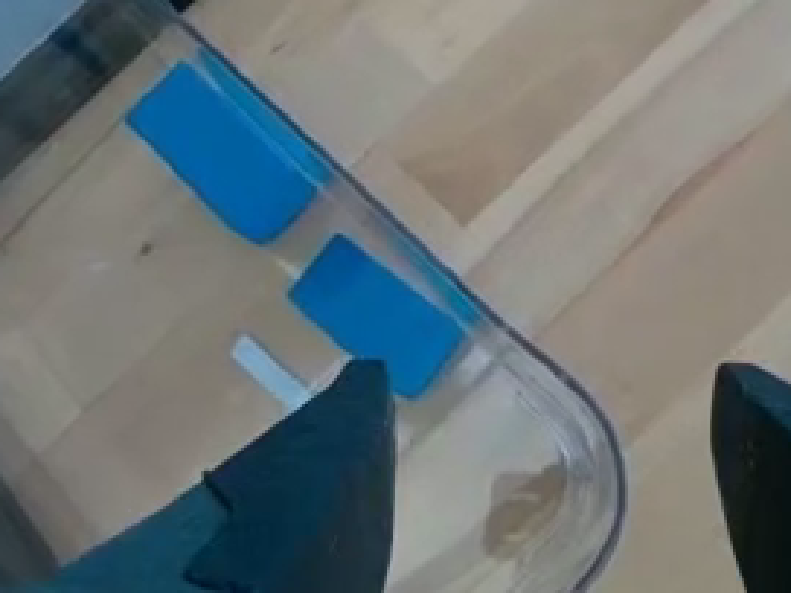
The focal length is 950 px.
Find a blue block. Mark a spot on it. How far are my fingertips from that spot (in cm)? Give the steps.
Where the fingertips would meet: pixel (551, 417), depth ≈ 11.0 cm
Blue block: pixel (350, 297), depth ≈ 33.1 cm
Ahead = object depth - fingertip depth = 33.1 - 11.0 = 22.1 cm
Right of the fingertips ≈ -5.0 cm
Down from the fingertips ≈ -0.3 cm
Total distance = sqrt(ahead^2 + right^2 + down^2) = sqrt(22.1^2 + (-5.0)^2 + (-0.3)^2) = 22.7 cm
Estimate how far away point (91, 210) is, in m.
0.37
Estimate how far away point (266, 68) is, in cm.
37.4
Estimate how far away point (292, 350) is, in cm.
34.6
